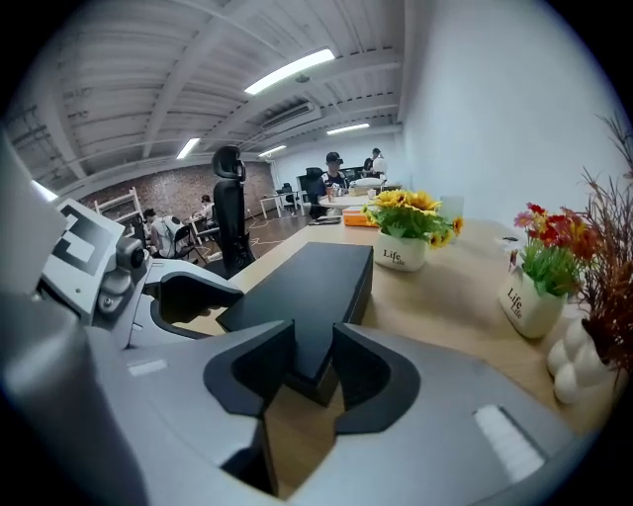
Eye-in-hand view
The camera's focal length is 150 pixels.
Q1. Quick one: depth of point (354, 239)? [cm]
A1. roughly 50.7 centimeters

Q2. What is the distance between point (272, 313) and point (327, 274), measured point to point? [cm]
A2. roughly 7.9 centimeters

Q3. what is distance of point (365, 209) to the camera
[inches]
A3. roughly 14.8 inches

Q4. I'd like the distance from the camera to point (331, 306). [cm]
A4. roughly 13.2 centimeters

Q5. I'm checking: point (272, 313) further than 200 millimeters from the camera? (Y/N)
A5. N

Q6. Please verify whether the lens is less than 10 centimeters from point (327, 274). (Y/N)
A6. N

